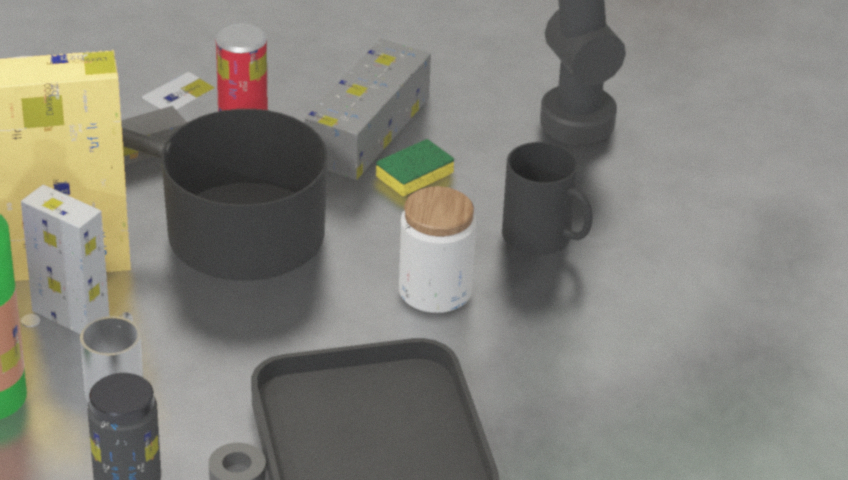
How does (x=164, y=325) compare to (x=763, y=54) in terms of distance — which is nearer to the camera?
(x=164, y=325)

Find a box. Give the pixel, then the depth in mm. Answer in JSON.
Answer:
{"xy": [65, 258], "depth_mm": 2425}

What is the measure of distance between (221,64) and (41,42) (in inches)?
13.06

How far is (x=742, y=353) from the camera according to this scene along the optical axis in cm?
249.9

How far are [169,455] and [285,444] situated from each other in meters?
0.127

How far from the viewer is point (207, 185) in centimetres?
270.2

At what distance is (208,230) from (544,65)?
2.111ft

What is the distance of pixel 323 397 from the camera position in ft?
7.911

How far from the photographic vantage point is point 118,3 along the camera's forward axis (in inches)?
120.08

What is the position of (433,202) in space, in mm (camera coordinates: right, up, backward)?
(11, 44, -2493)

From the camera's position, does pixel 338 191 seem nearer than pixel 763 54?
Yes

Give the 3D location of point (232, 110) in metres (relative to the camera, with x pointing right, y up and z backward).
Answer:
(-0.237, 0.160, -2.651)

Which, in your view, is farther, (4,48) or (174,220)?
(4,48)

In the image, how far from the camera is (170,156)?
261.1cm

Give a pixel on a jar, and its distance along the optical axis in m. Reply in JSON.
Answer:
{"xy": [124, 428], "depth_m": 2.209}

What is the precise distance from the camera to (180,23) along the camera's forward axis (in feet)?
9.890

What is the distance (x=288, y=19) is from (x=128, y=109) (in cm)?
30.7

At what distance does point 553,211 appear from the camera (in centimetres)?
259.3

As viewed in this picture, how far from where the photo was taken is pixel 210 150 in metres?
2.674
